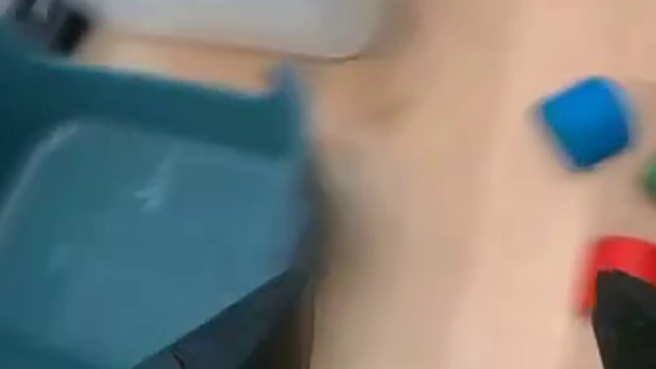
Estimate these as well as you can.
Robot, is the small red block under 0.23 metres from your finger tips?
Yes.
